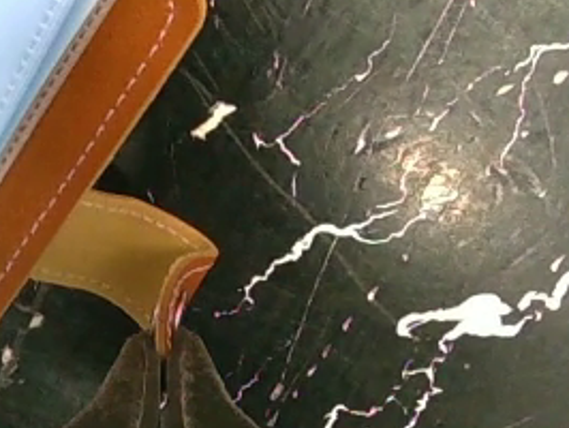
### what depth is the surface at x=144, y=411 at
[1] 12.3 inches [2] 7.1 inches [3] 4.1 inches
[3]

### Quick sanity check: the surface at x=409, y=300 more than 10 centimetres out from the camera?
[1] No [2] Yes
[2]

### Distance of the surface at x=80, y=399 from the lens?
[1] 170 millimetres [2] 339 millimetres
[1]

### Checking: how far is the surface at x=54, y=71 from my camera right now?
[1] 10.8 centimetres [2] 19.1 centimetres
[1]

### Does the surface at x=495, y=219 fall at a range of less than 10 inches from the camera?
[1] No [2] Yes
[2]

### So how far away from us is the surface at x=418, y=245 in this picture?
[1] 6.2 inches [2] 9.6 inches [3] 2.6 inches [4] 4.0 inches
[1]

